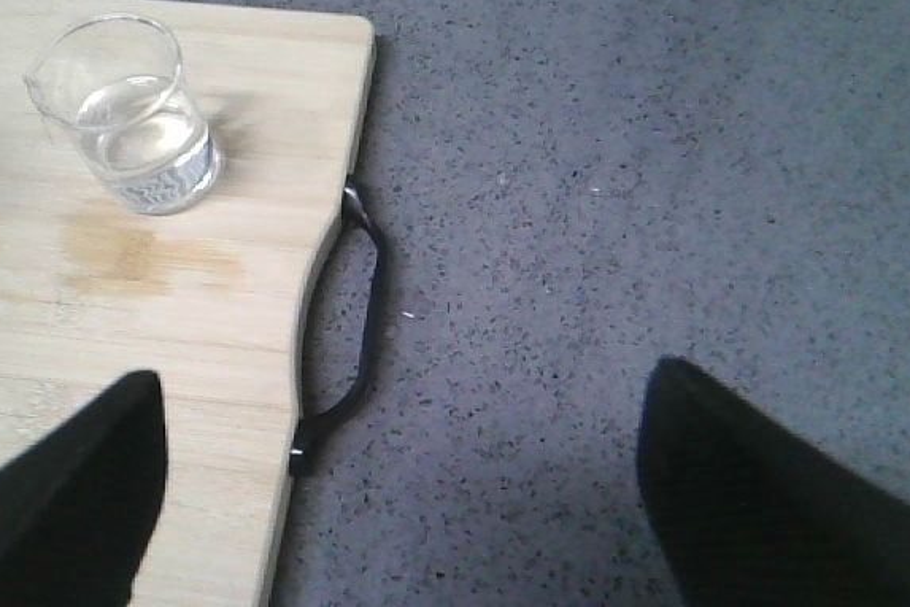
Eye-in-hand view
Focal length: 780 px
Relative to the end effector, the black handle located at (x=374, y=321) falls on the left.
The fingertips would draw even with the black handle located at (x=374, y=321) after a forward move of 15 cm.
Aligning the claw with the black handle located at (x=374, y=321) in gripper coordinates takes 1 cm to the left and 7 cm down.
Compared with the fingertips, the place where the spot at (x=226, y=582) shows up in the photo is lower.
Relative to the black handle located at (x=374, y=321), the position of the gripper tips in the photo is lower.
